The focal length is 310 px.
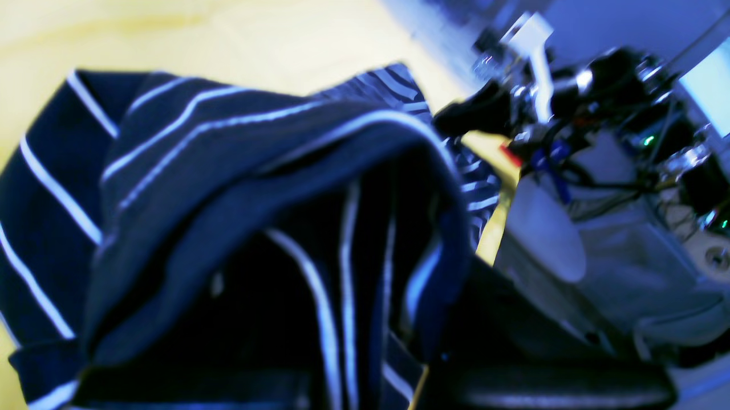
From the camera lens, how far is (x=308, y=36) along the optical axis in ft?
1.437

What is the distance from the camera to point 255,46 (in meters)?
0.373

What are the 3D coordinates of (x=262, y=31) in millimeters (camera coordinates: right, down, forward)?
(-139, -227, 394)

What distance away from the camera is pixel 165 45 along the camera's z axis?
0.999ft

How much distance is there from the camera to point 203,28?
34.2cm

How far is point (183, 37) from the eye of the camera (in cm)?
32.2

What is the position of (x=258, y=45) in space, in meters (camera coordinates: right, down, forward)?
(-0.137, -0.198, 0.375)

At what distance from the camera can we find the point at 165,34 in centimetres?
31.1

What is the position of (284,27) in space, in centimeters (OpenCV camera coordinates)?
(-11.8, -24.8, 42.1)

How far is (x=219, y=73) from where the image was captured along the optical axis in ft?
1.063

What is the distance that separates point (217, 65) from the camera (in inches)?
12.96

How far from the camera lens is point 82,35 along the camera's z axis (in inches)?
10.31
